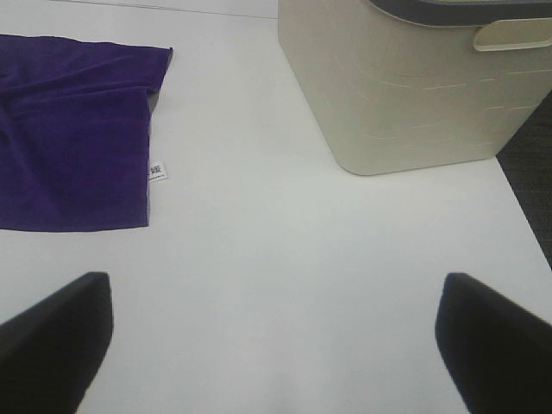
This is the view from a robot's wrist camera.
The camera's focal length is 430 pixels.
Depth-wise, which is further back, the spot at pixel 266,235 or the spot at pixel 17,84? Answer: The spot at pixel 17,84.
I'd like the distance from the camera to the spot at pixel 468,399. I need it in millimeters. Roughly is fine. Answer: 107 mm.
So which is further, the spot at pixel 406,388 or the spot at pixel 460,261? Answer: The spot at pixel 460,261.
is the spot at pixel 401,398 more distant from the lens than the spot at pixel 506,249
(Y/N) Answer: N.
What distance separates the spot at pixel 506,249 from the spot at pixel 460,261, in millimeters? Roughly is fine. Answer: 53 mm.
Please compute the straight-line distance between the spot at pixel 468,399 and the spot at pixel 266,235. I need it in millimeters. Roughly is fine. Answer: 316 mm.
